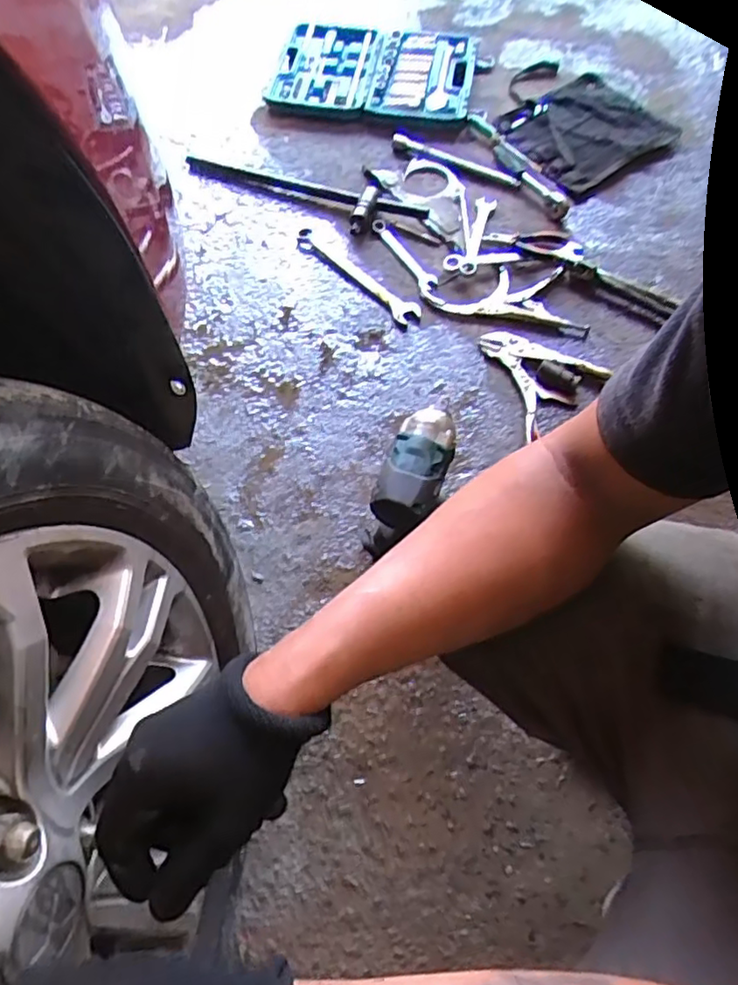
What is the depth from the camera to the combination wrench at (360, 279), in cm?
101.4
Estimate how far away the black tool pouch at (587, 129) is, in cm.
113.5
